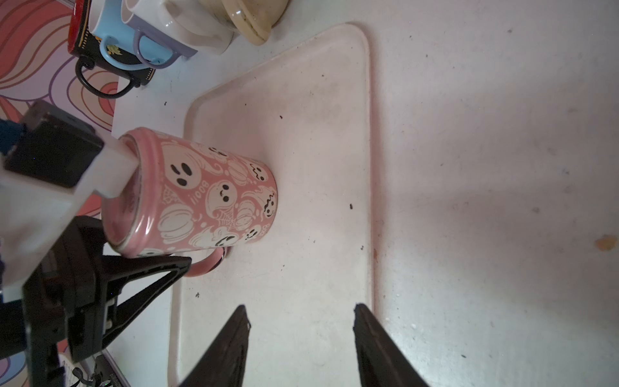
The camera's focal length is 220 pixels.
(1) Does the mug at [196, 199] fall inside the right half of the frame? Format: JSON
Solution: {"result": "no"}
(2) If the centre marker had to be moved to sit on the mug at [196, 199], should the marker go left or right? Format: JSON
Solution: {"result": "left"}
